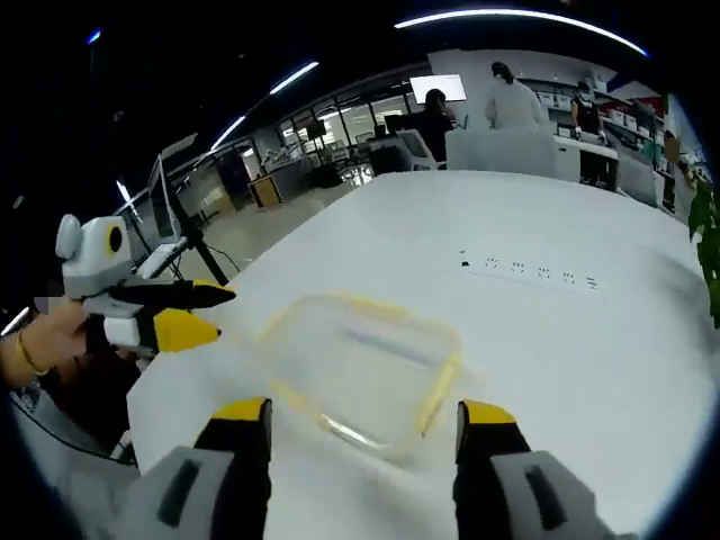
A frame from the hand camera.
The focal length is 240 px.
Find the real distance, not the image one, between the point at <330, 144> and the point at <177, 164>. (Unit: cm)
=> The straight-line distance between the point at <330, 144> and the point at <177, 164> is 363.8 cm.
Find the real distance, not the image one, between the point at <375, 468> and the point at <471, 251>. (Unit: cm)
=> The straight-line distance between the point at <375, 468> and the point at <471, 251> is 33.8 cm.
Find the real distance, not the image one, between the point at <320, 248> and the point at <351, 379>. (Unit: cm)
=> The straight-line distance between the point at <320, 248> and the point at <351, 379> is 34.4 cm.
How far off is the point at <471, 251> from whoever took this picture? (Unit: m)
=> The point at <471, 251> is at a depth of 0.357 m.
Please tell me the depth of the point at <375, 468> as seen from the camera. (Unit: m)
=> The range from the camera to the point at <375, 468> is 0.159 m.
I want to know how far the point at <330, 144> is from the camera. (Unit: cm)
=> From where the picture was taken, the point at <330, 144> is about 439.2 cm away.
